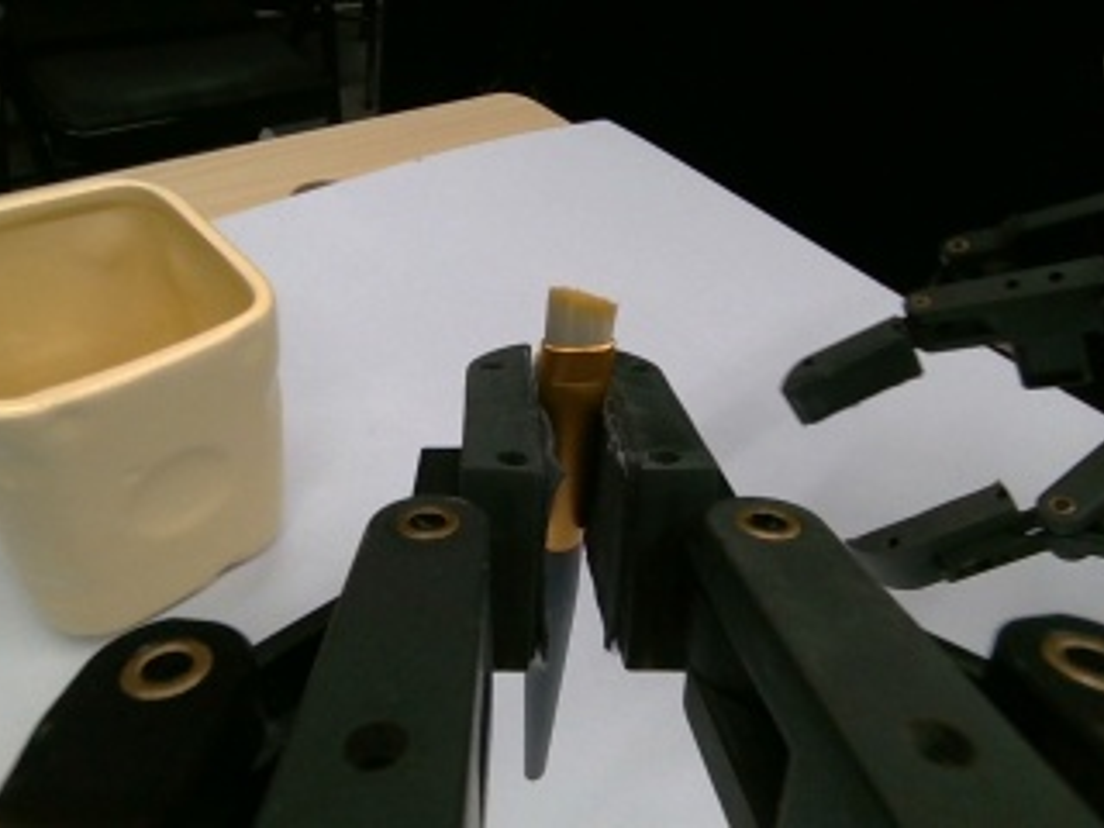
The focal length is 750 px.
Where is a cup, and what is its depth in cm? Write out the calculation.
Position in the image: (77, 312)
Endpoints: (18, 198), (213, 579)
Apparent span = sqrt((213 - 18)**2 + (579 - 198)**2) = 428 px
Actual span ~ 12.9 cm
Depth = focal length * actual span / apparent span = 750 * 12.9 / 428 = 22.6 cm
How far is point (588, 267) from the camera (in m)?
0.442
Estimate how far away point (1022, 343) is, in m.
0.218
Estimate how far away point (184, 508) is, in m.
0.215
